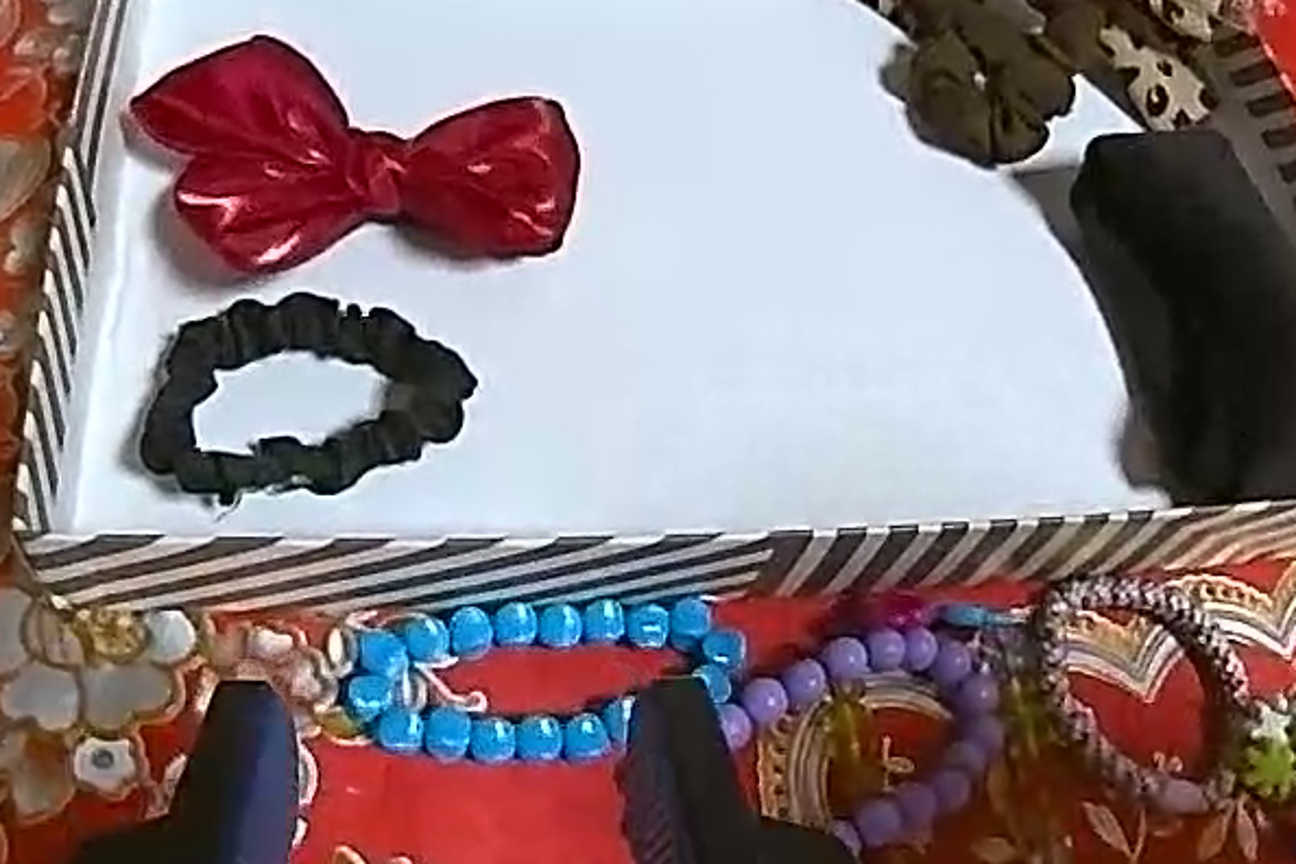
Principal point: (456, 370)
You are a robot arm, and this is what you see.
Prompt: Using a camera-centered coordinate system with x forward, y left, z up, where is the black scrunchie, in centimetres?
Response: (28.7, 1.0, -0.8)

Prompt: quick one: x, y, z of the red satin bow from the camera in centimetres? axes x forward, y left, z up.
Response: (31.5, 4.3, 4.7)

